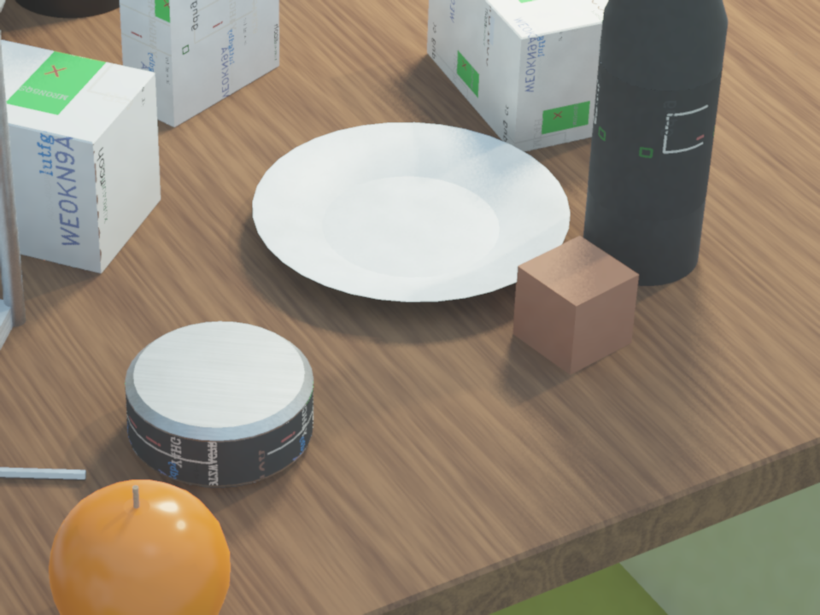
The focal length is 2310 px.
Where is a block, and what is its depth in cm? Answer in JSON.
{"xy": [575, 304], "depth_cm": 108.0}
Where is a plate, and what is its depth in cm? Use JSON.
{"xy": [409, 211], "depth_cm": 120.4}
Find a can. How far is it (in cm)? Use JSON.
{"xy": [219, 404], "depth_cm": 102.3}
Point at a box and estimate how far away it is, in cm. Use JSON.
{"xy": [522, 64], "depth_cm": 122.4}
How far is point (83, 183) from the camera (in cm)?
112.8
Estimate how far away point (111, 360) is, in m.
1.103
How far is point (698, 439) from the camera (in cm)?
106.8
